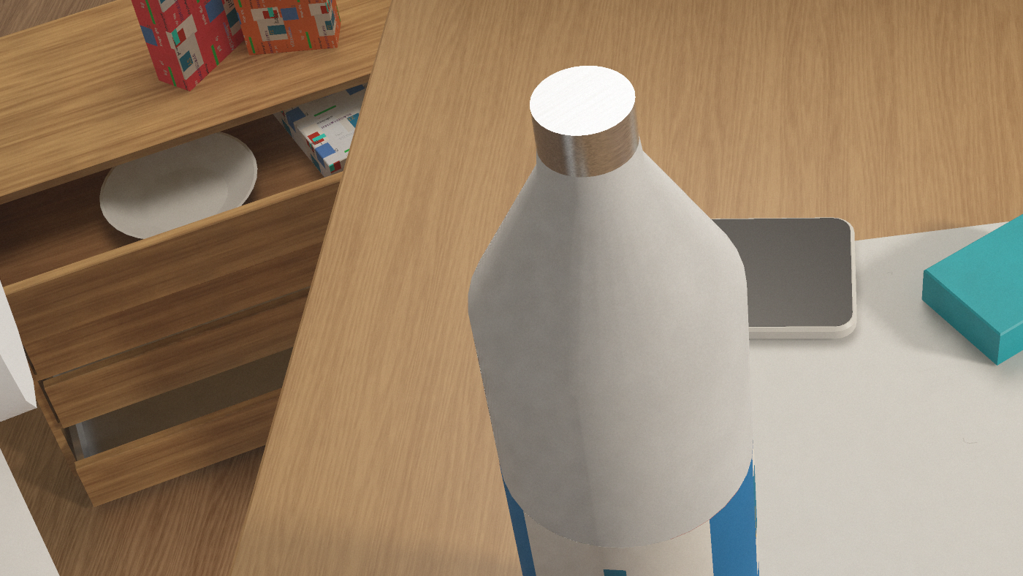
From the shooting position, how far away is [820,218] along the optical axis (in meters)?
0.888

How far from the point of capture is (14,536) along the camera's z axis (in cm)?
40.7

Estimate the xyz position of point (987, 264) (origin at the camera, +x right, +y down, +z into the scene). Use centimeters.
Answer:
(22.2, -1.1, 83.4)

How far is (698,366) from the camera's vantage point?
538mm

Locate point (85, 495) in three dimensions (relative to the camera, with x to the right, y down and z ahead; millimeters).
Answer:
(-472, 230, 1986)

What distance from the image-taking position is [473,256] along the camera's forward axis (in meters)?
0.911

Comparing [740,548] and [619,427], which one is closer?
[619,427]

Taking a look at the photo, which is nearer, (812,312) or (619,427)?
(619,427)

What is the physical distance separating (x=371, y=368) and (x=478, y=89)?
8.13 inches

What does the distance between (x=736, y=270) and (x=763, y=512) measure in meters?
0.252

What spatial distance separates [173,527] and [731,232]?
46.81 inches

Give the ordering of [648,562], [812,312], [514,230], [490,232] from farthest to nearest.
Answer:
[490,232], [812,312], [648,562], [514,230]

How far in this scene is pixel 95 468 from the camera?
75.55 inches

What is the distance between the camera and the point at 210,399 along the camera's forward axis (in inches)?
80.49

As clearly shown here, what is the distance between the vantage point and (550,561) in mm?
614

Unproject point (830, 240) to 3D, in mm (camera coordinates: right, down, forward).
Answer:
(156, -23, 876)

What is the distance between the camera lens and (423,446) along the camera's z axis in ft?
2.723

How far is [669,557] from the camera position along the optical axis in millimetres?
596

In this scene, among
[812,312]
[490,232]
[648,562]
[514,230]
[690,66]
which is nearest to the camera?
[514,230]

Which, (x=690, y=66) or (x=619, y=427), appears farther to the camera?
(x=690, y=66)

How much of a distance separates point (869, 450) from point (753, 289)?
4.12 inches

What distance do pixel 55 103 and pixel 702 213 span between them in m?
1.365

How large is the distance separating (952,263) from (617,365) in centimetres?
35.5
